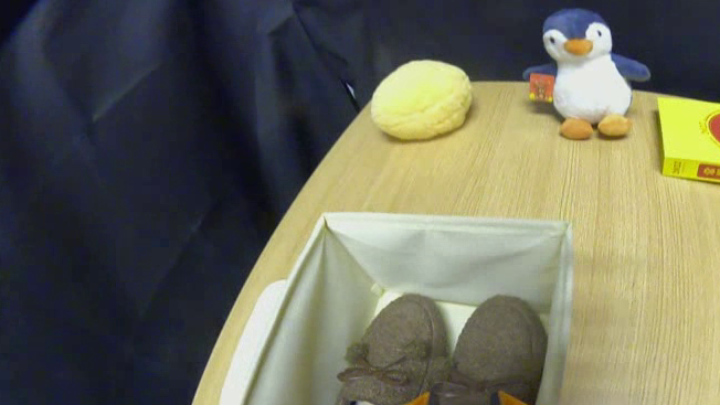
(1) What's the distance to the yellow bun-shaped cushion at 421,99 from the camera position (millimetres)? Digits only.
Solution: 544
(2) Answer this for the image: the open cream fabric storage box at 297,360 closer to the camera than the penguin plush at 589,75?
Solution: Yes.
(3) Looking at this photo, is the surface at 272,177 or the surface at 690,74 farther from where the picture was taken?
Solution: surface at 272,177
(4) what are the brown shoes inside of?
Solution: they're in the cream fabric bin.
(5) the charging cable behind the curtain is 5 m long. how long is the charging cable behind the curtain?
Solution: 5 m long
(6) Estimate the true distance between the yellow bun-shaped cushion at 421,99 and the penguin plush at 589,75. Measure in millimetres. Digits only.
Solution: 258
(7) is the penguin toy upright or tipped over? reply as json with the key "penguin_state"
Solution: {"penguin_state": "upright"}
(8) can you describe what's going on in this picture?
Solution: a light wood table with a curved edge has a few things on it, including a penguin plush, a soft pale yellow rounded thing and a bright yellow box or book-like item. closer to the camera there's a cream fabric bin with a pair of brown fuzzy shoes inside. dark fabric hangs behind and to the left of the table.
